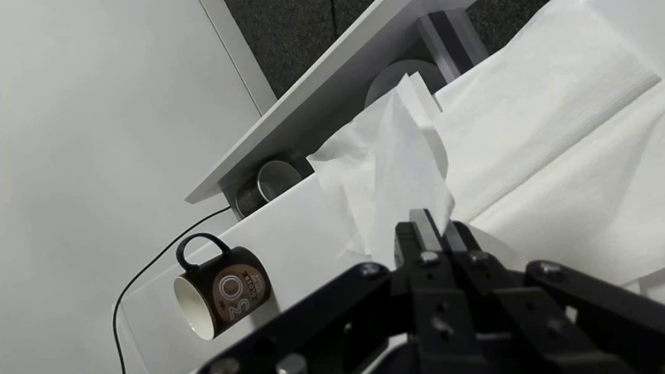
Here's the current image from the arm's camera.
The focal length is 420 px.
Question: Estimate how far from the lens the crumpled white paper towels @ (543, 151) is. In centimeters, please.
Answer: ~26 centimeters

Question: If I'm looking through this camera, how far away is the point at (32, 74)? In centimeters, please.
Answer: ~125 centimeters

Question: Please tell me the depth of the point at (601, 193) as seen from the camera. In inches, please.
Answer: ~10 inches

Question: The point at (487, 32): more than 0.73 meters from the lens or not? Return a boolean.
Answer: true

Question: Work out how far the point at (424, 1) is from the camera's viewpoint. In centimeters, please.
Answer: ~38 centimeters

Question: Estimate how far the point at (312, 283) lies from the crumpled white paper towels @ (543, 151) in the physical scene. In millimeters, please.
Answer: ~309 millimeters

